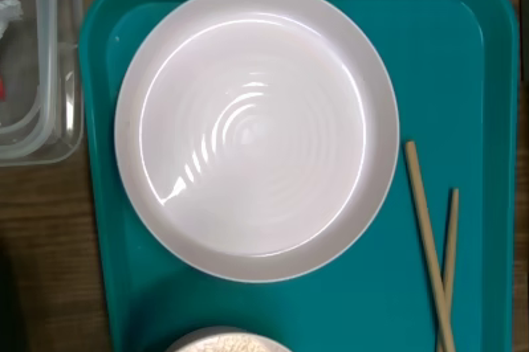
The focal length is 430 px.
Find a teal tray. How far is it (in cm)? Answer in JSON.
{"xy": [349, 314], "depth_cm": 32.5}
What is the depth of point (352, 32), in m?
0.272
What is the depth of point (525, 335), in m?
0.362
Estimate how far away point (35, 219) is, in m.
0.274
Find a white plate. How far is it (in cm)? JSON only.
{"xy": [257, 146], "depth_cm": 28.8}
